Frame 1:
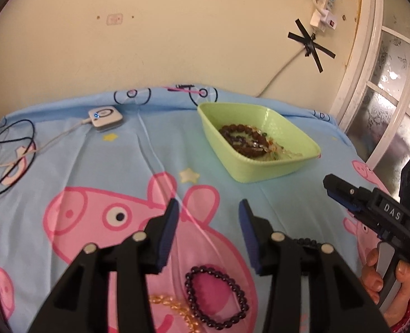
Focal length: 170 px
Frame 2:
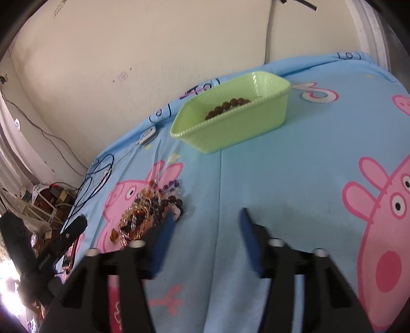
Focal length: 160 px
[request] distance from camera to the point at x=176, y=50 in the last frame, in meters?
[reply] 0.312 metres.
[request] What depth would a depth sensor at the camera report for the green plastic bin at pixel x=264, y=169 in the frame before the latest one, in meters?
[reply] 0.201 metres.
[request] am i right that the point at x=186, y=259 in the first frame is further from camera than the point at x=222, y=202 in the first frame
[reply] No.
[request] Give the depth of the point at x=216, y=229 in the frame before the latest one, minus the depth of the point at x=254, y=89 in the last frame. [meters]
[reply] -0.097 metres.
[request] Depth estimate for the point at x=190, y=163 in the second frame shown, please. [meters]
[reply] 0.232 metres.
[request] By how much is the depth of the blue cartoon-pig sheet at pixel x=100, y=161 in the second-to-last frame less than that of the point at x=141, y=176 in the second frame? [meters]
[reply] 0.077 metres.
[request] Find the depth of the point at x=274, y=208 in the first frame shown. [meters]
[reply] 0.203 metres.
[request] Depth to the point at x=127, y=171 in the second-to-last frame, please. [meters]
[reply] 0.212 metres.
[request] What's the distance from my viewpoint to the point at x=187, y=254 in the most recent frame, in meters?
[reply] 0.135 metres.
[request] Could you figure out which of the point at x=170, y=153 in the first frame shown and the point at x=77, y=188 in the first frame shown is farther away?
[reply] The point at x=170, y=153 in the first frame shown.
